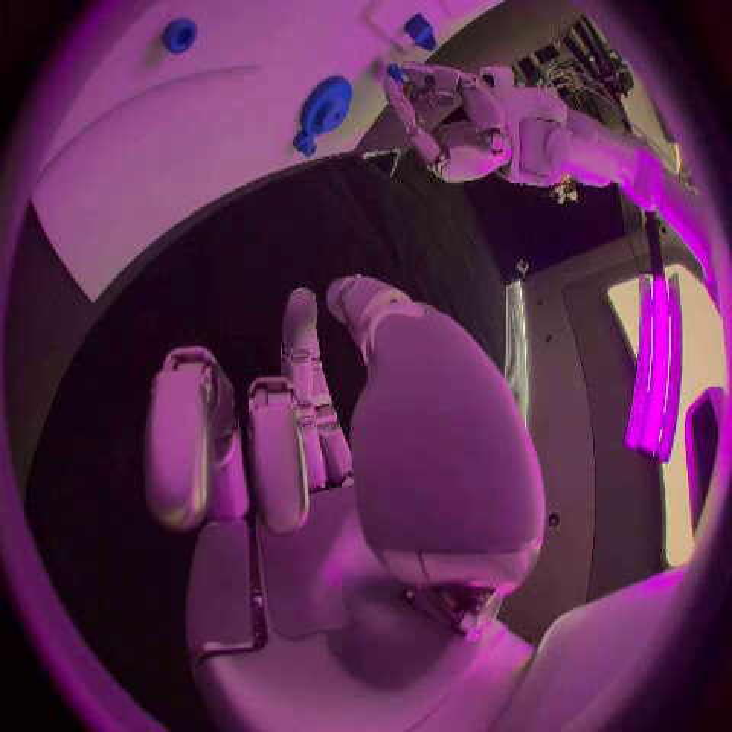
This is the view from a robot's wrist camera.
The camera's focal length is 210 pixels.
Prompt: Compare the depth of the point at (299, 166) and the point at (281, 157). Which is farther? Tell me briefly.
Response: the point at (299, 166)

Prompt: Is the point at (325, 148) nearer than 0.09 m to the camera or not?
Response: No.

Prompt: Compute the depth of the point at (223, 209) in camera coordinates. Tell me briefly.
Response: 0.168 m, roughly.

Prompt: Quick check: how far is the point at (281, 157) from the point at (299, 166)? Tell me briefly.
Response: Straight line: 0.053 m.

